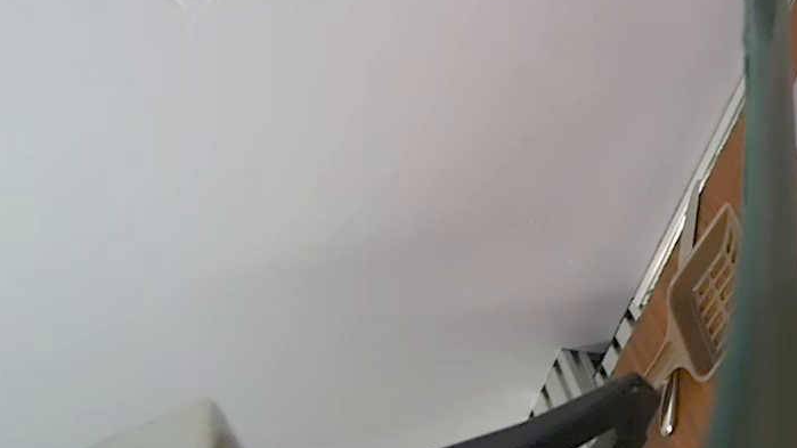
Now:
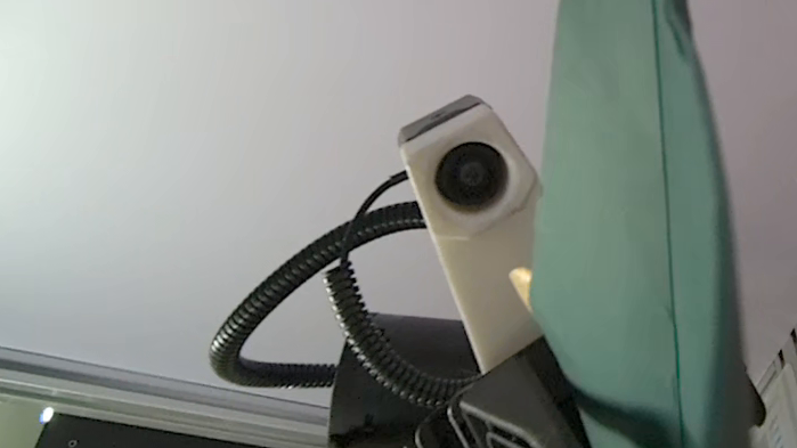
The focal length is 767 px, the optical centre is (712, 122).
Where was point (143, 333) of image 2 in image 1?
out of view
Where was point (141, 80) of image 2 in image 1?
out of view
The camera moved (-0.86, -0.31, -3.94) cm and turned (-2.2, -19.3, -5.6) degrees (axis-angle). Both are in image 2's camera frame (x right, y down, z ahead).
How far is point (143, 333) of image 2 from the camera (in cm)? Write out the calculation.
In image 1: out of view, so can't triangulate
Depth ≈ 67.3 cm
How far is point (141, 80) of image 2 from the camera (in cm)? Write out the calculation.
In image 1: out of view, so can't triangulate
Depth ≈ 57.4 cm
